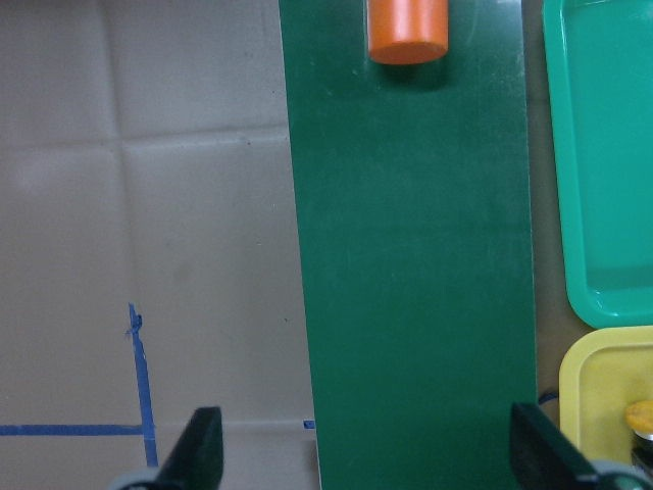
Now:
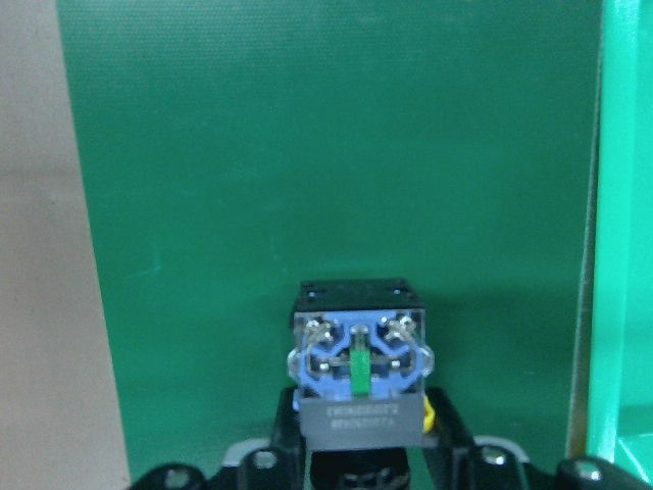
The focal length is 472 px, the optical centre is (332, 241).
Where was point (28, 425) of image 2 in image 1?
[227, 276]
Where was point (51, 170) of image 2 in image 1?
[250, 127]
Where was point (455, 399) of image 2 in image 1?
on the gripper
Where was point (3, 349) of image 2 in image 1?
[218, 229]
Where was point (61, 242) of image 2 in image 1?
[253, 166]
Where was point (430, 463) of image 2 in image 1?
on the gripper
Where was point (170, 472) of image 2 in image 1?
on the gripper
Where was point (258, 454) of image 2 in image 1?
on the gripper
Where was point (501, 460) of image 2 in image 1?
on the gripper
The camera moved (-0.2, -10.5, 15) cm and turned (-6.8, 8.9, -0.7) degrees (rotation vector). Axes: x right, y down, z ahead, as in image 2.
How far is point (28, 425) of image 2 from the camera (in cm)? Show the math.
In image 1: (227, 276)
Lens distortion: small
With the camera's turn undone = (227, 276) rotated by (6.8, -8.9, 0.7) degrees = (147, 218)
Parallax in y = 218 - 425 = -207 px
Pixels from centre = 218 - 241 = -23 px
Depth = (focal length * move down - pixels from centre * move ahead) / parallax = (472 * (-10.5) - (-23) * 15) / (-207) = (-4956 - (-345)) / (-207) = -4611 / (-207) = 22.3 cm
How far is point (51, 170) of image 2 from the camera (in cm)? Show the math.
In image 1: (250, 127)
Lens distortion: small
With the camera's turn undone = (250, 127) rotated by (6.8, -8.9, 0.7) degrees = (169, 58)
Parallax in x = 169 - 51 = 118 px
Pixels from centre = 169 - 332 = -163 px
Depth = (focal length * move right - pixels from centre * move ahead) / parallax = (472 * (-0.2) - (-163) * 15) / 118 = (-94.4 - (-2445)) / 118 = 2350.6 / 118 = 19.9 cm
